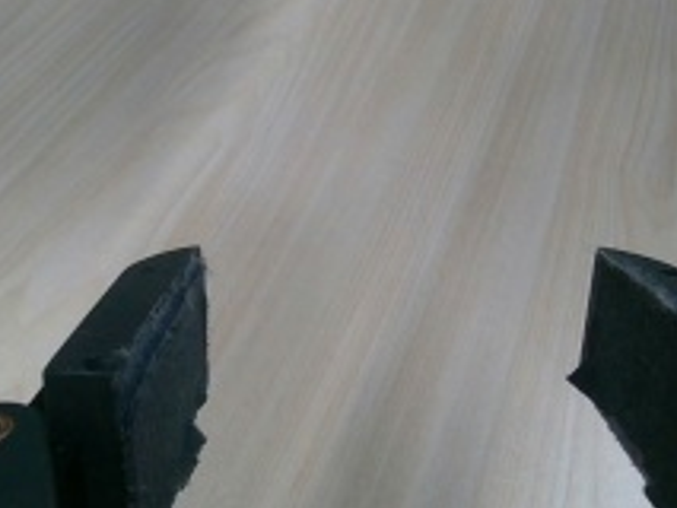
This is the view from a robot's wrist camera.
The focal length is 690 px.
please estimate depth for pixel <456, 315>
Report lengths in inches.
Around 9 in.

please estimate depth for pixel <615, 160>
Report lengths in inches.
Around 10 in.

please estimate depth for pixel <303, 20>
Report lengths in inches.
Around 12 in.

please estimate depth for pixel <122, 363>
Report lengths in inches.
Around 3 in.

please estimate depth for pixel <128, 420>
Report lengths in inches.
Around 3 in.

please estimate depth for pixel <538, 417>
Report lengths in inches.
Around 8 in.

